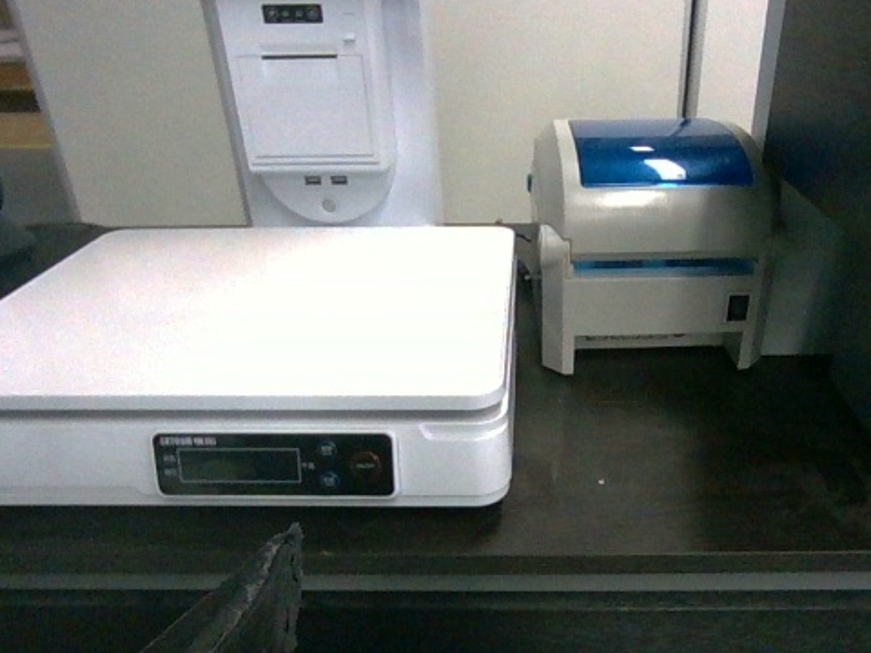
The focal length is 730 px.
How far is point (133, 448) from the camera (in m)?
0.390
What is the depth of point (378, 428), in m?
0.384
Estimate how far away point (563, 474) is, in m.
0.463
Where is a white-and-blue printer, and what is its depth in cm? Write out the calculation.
Pixel: (650, 209)
Endpoints: (538, 246), (768, 246)
Span in the image = 768 - 538 = 230 px
Physical span ≈ 16.6 cm
Distance = focal length · physical span / span in the image = 730 · 16.6 / 230 = 52.7 cm
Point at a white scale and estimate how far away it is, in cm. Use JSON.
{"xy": [291, 416], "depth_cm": 38.4}
